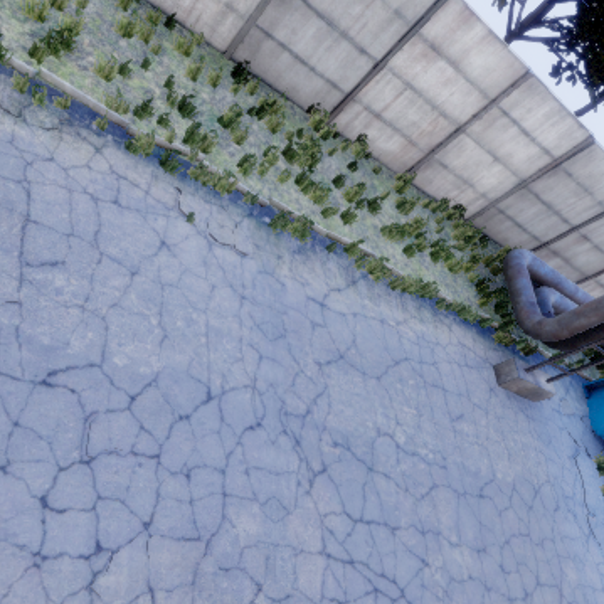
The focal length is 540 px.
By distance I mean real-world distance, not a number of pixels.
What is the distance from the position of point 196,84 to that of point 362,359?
6414 millimetres

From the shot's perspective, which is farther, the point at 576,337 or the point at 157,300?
the point at 576,337

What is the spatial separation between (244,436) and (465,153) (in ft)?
35.2

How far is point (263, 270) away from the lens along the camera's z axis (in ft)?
32.8

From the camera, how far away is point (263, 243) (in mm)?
10370

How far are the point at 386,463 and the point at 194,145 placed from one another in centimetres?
686

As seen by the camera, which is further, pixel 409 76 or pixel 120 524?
pixel 409 76

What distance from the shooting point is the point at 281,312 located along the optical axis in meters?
9.76

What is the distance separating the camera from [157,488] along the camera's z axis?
6478 millimetres

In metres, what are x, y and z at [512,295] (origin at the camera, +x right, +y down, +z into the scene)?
(5.42, -0.05, 14.84)

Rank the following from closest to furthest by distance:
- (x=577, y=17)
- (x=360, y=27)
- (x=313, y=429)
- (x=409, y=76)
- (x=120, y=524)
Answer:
(x=120, y=524) < (x=313, y=429) < (x=360, y=27) < (x=409, y=76) < (x=577, y=17)

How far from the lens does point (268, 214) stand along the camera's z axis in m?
10.9

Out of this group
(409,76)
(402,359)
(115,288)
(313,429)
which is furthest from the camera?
(409,76)

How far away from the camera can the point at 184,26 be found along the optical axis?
12.0 meters

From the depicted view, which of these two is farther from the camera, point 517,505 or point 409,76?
point 409,76

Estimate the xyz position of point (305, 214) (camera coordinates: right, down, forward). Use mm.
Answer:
(13, -1751, 11782)

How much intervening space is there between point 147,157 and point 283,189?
10.5 ft

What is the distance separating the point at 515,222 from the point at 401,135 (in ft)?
17.1

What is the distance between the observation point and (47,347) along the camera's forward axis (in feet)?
21.2

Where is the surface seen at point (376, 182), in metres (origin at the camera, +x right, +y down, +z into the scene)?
(1.82, -2.94, 14.68)

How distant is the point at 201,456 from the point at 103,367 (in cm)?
180

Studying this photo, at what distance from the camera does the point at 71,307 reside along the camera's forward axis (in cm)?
697

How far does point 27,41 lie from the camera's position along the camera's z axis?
884 cm
